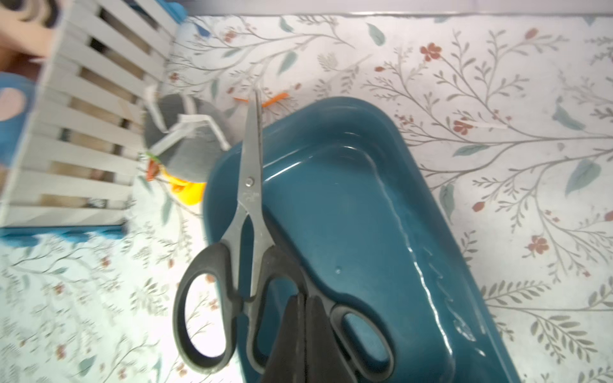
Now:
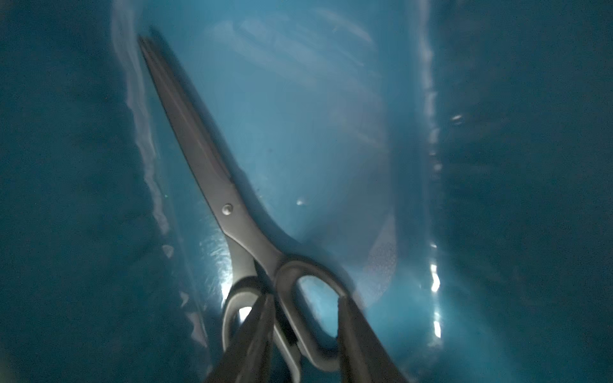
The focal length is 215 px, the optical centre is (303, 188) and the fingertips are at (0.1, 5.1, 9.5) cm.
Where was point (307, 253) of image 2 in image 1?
[349, 301]
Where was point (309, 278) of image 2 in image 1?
[353, 316]
